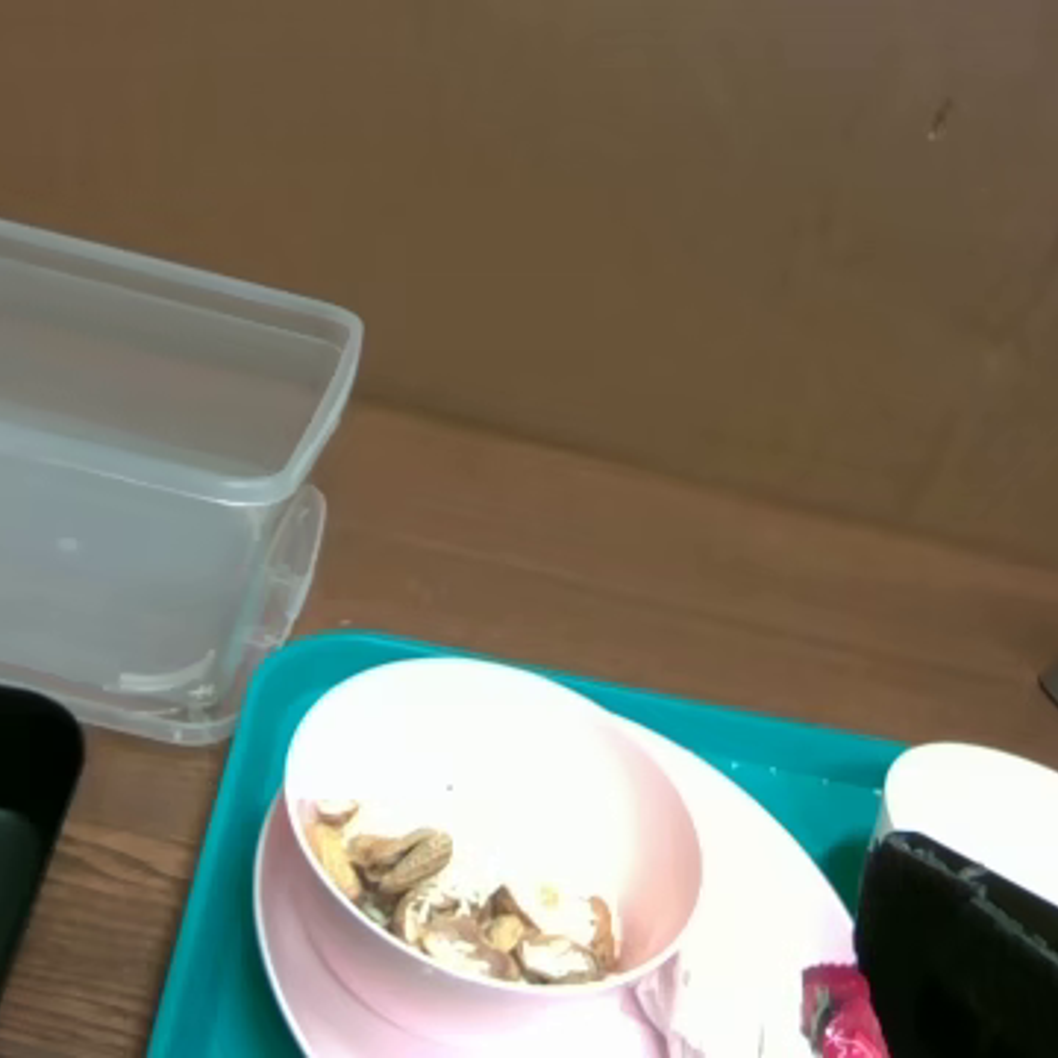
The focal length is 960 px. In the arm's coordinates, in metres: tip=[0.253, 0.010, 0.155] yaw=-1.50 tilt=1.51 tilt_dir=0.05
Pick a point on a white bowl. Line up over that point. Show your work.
White bowl: at (997, 806)
Going straight down, the gripper lands: below the picture
Offset right in the picture: about 0.256 m
Offset up in the picture: about 0.185 m
Picture right, in the arm's axes = (cos(yaw), sin(yaw)) = (cos(-1.50), sin(-1.50)) = (0.071, -0.997)
Picture up, in the arm's axes = (-sin(yaw), cos(yaw)) = (0.997, 0.071)
Move = offset right * picture right + offset up * picture up = 0.256 * (0.071, -0.997) + 0.185 * (0.997, 0.071) = (0.203, -0.242) m
Goal = tip + move = (0.253, 0.010) + (0.203, -0.242) = (0.456, -0.232) m
Distance to move = sqrt(0.203^2 + (-0.242)^2) = 0.316 m
Lined up before the move (within 0.02 m)? 0.316 >= 0.02, so no
